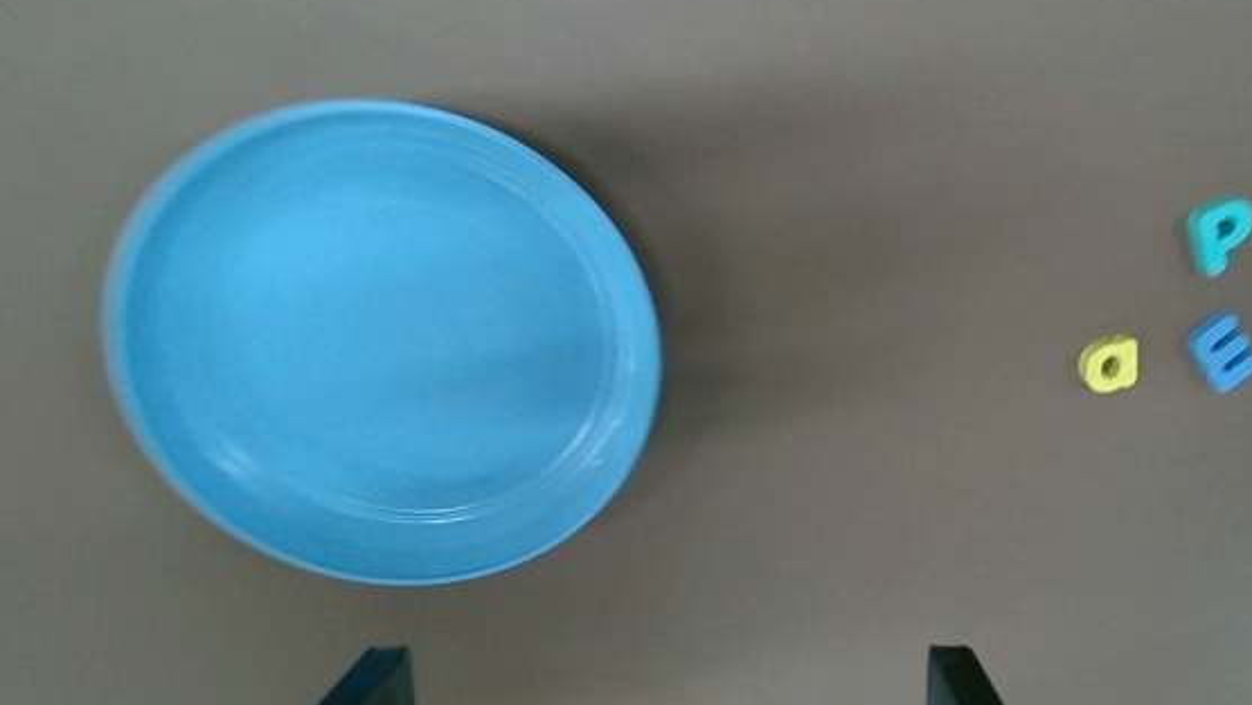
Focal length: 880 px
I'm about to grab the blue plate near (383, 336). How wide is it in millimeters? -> 198
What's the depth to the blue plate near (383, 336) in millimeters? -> 343
